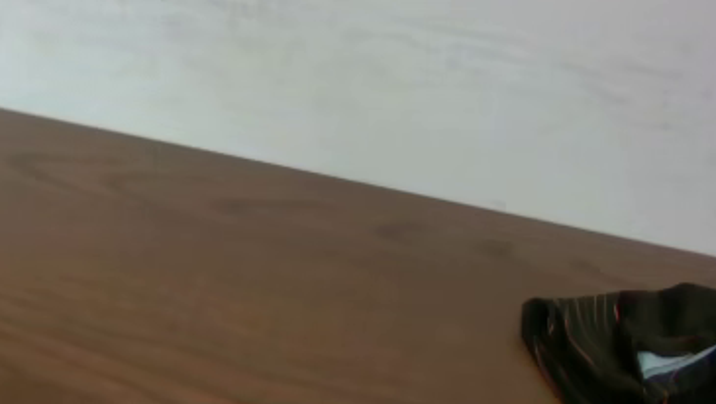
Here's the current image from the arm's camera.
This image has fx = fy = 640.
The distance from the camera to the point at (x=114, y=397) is 31.1 centimeters.
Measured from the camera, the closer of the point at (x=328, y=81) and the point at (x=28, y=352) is the point at (x=28, y=352).
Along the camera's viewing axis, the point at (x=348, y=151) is 61.3 centimeters out.
